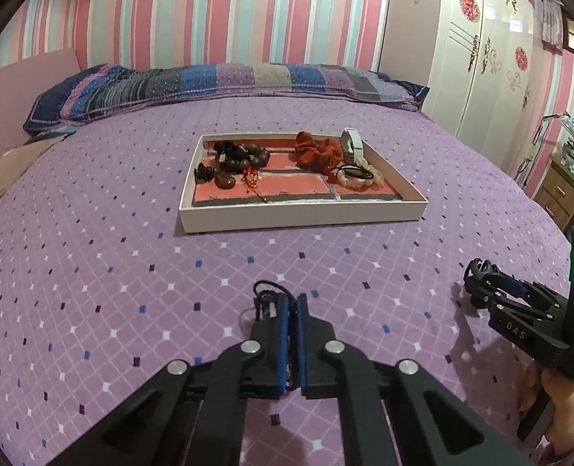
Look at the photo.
Q: Which object, the spot at (180, 334) or the tray at (302, 216), has more distance to the camera?
A: tray at (302, 216)
Q: the depth at the bed at (97, 263)? Report lengths in cm. Just the number.
A: 20.8
Q: I want the one farther from the camera, the spot at (168, 80) or the spot at (282, 236).
A: spot at (168, 80)
Q: Which one is closer up, the spot at (312, 118) or the spot at (395, 82)?
A: spot at (312, 118)
Q: i need the depth for the spot at (381, 276)
Report lengths in cm. Just the number.
A: 23.4
Q: What's the z-distance of the spot at (289, 396) from the camera? Report lengths in cm. Just the number.
A: 14.1
Q: Taking depth into account, what's the distance between the tray at (302, 216) and the bed at (97, 263)? Report lengths in cm. Just the number.
A: 25.1
Q: Distance from the spot at (180, 334) to the spot at (282, 236)? Report lengths in cm. Just the number.
A: 15.3
